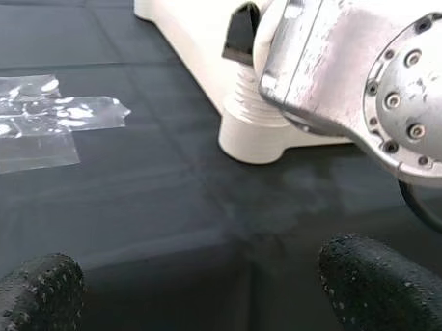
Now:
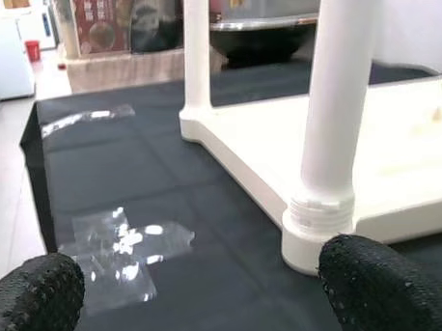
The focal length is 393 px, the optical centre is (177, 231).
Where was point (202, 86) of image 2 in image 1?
out of view
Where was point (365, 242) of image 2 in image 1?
on the gripper
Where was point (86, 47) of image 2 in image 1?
out of view
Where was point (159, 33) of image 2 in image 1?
out of view
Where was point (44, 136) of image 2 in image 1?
out of view
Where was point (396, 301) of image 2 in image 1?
on the gripper
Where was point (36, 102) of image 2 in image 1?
out of view
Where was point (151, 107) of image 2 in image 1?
out of view
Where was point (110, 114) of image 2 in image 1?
out of view
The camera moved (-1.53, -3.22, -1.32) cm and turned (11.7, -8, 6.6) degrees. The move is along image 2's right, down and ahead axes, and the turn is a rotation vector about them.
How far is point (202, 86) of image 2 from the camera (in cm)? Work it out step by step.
Same point in image 1: out of view, so can't triangulate
Depth ≈ 51.2 cm
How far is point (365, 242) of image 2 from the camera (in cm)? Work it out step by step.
Same point in image 1: it moves with the camera, so can't triangulate
Depth ≈ 9.0 cm
